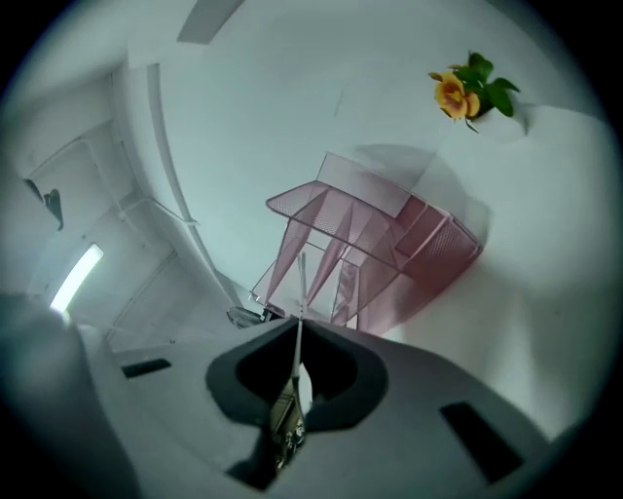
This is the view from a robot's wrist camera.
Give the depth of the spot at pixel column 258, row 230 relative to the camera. 837mm
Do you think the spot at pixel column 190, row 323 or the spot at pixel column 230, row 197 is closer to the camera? the spot at pixel column 230, row 197
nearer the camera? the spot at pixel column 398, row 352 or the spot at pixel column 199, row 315 the spot at pixel column 398, row 352
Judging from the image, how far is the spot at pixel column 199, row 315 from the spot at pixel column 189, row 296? 883mm
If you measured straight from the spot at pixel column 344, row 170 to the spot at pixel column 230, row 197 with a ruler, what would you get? 635mm
